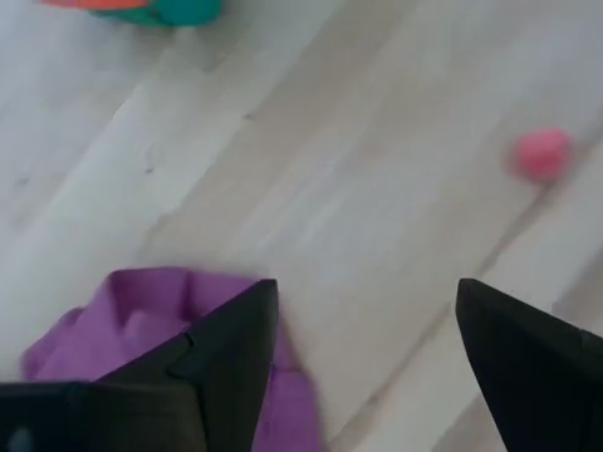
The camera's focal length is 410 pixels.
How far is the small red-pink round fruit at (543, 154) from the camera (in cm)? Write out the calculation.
Actual span ≈ 3.0 cm
Edges: (543, 129), (543, 181)
Span in the image = 181 - 129 = 52 px
Depth = focal length × actual span / span in the image = 410 × 3.0 / 52 = 23.7 cm
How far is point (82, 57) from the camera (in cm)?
32.9
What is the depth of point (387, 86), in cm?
27.6
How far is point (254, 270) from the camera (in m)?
0.280
